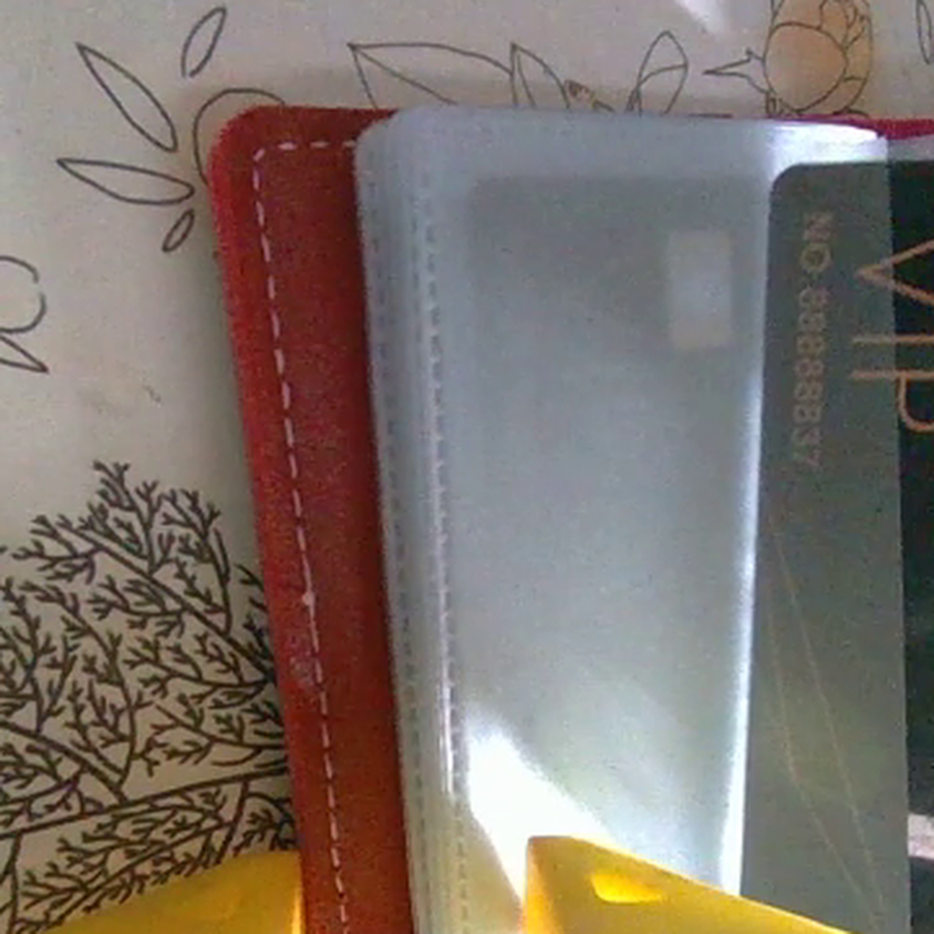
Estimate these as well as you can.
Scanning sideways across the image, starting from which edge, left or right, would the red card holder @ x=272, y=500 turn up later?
Right.
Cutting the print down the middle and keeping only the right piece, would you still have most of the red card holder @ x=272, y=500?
No.
